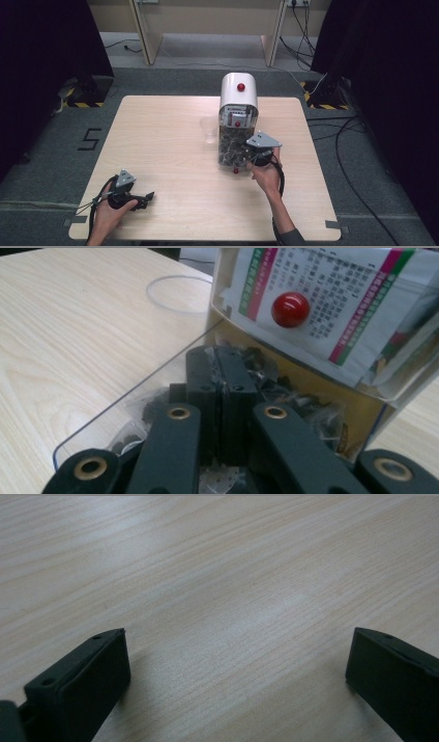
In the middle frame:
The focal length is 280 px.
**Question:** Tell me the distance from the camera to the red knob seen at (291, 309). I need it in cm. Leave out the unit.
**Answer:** 13.0

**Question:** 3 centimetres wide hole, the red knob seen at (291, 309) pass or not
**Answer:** Yes

